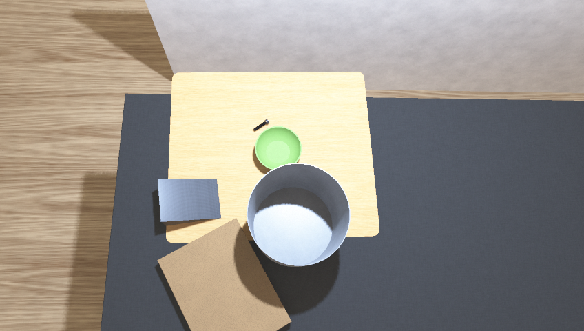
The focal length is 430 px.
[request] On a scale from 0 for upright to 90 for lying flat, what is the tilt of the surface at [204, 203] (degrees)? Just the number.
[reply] 66
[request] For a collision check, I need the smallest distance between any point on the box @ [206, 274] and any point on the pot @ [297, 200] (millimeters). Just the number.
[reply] 13
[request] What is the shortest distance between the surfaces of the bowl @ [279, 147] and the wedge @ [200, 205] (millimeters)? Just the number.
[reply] 109
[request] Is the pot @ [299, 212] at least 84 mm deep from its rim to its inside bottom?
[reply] Yes
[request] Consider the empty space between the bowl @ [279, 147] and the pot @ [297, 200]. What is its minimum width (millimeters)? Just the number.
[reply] 32
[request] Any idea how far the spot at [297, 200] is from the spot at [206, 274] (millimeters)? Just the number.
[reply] 261
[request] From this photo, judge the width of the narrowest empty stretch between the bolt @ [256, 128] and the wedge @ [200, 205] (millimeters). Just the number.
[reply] 147
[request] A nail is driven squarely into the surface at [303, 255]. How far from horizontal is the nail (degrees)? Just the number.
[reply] 90
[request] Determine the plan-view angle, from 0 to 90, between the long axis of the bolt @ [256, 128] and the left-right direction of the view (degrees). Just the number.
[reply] 36
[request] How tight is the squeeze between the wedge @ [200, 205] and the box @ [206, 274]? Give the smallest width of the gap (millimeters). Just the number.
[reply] 21
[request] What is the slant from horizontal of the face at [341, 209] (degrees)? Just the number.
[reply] 87
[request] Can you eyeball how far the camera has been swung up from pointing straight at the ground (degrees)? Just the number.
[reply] 17
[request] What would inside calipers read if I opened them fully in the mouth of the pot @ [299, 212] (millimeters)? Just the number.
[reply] 199
